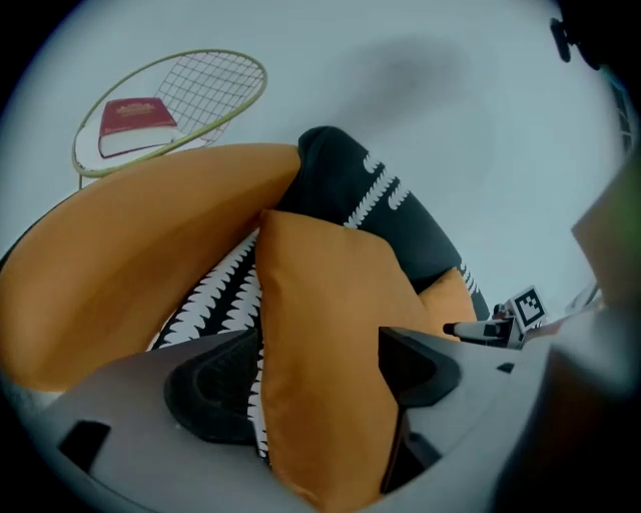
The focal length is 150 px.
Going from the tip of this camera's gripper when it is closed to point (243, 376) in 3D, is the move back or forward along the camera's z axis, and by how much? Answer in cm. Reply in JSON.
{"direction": "back", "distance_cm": 4.9}

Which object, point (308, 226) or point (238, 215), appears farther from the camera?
point (308, 226)

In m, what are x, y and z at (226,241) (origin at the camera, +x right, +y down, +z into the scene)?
(-0.163, -0.020, 0.231)

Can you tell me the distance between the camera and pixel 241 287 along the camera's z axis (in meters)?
0.229

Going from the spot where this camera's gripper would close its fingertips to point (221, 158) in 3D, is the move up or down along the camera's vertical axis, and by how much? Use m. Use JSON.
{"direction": "up", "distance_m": 0.178}

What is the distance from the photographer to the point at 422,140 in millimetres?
356

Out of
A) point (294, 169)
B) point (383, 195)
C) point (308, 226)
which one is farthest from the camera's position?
point (383, 195)

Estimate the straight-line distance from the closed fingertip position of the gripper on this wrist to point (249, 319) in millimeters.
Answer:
156

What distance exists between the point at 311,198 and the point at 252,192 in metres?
0.221

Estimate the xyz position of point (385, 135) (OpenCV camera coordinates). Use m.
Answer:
(0.187, -0.358, 0.372)

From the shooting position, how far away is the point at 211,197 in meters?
0.144

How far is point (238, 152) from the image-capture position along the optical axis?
18.7cm

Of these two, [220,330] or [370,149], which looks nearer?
[220,330]

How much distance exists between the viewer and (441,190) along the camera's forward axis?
431 millimetres

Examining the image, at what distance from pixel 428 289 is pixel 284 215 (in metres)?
0.500

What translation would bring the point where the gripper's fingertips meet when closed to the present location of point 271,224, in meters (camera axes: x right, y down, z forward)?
(-0.095, -0.102, 0.137)

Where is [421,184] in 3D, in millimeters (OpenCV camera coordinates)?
(333, -235, 438)

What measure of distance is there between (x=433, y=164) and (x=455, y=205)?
0.182 meters

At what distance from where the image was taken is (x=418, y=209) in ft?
1.475

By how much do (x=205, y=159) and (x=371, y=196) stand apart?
0.407m

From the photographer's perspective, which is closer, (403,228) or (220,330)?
(220,330)

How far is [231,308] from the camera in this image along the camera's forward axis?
0.199m

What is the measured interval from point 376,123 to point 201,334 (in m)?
0.618

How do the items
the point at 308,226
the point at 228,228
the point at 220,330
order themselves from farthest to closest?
the point at 308,226 > the point at 228,228 > the point at 220,330

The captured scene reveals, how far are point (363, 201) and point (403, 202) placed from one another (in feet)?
0.435

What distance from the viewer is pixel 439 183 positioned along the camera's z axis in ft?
1.378

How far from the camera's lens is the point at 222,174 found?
6.11 inches
